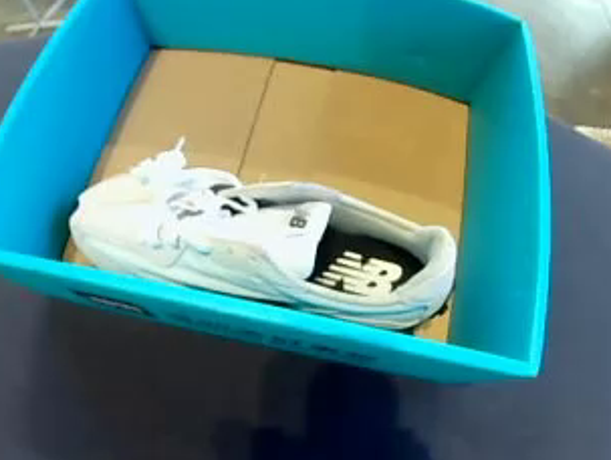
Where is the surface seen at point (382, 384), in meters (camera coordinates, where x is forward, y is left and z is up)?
(0.327, -0.064, -0.124)

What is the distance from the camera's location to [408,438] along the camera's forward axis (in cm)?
31.2

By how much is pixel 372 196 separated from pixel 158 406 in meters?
0.260

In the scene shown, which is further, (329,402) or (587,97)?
(587,97)

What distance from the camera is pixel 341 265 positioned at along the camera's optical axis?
30.9 cm

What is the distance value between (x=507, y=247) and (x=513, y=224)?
0.016 metres

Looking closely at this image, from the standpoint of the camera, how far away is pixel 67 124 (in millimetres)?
321

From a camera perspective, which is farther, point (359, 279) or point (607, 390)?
point (607, 390)

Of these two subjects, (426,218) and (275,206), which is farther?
(426,218)

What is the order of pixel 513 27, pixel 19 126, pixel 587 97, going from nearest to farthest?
1. pixel 19 126
2. pixel 513 27
3. pixel 587 97

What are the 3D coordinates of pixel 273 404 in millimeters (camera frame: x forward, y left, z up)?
(317, 26, -138)

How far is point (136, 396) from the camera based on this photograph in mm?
313

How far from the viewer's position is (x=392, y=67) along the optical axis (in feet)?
1.358

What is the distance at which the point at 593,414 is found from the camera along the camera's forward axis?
0.325 metres

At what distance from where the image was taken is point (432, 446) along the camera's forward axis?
310mm

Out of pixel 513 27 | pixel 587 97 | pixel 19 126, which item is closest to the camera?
pixel 19 126

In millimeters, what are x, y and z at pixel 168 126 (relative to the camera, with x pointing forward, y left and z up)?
(400, 132, 108)

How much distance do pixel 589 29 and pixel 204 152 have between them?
2.467 m

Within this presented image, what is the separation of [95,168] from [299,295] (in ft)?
0.852

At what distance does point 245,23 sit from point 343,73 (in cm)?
11.5

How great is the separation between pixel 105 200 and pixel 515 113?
0.324 metres

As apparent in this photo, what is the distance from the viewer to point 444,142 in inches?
16.19

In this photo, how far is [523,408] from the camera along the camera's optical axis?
32.5 centimetres
